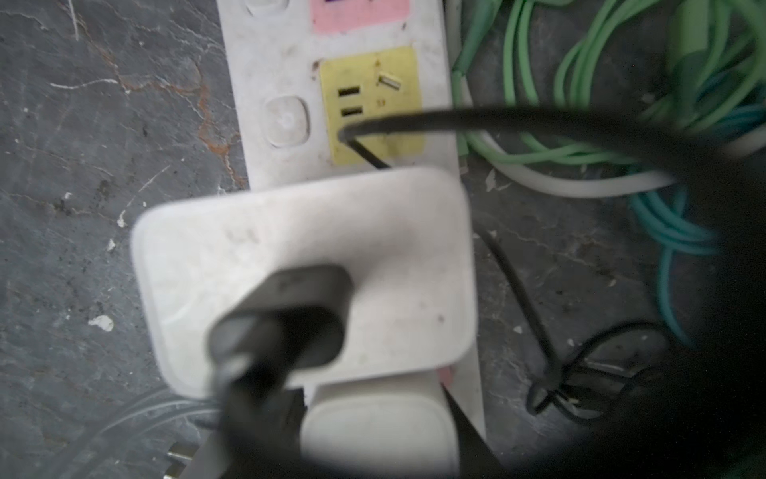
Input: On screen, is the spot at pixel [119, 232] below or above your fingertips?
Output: above
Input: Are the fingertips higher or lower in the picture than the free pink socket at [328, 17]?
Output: lower
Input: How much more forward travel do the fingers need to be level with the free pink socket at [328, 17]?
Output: 0.053 m
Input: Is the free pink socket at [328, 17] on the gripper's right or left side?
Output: left
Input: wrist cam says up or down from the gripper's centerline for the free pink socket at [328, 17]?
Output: up
